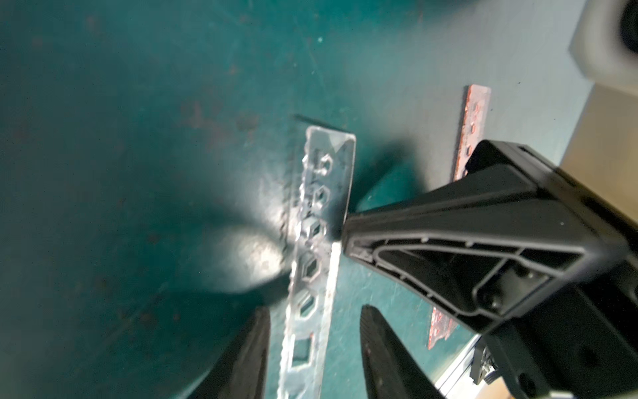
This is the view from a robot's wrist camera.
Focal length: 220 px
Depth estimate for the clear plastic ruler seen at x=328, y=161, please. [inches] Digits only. 4
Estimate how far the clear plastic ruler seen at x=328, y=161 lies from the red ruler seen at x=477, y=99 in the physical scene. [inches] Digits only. 5
